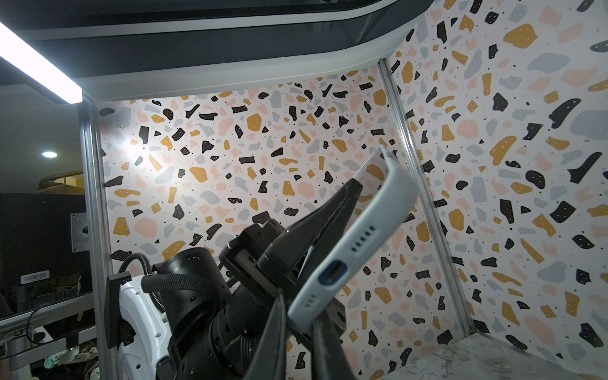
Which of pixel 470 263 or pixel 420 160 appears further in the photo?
pixel 420 160

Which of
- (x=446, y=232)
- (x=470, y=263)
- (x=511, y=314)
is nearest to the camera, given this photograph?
(x=511, y=314)

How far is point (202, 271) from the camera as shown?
203 mm

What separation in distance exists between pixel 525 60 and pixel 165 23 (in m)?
2.038

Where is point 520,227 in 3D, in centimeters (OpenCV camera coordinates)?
(54.9, 9.0, 52.8)

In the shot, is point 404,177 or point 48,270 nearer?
point 404,177

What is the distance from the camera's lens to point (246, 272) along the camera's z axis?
149 mm

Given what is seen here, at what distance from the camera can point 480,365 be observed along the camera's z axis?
1.765ft

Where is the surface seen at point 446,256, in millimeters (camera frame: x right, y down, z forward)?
(507, 219, 733)

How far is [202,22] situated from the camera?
162.8 cm

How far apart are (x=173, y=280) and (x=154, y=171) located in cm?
60.2

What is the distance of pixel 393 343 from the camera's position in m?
0.676

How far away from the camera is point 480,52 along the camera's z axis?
0.543 metres

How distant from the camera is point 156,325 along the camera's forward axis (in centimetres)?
27.0

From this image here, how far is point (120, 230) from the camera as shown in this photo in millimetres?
612

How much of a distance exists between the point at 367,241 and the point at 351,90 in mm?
882

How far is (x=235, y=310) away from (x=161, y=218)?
0.608 metres

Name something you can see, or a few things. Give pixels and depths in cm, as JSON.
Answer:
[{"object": "charging port", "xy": [332, 273], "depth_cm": 7.2}, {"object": "pale phone case", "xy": [362, 237], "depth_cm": 6.5}]
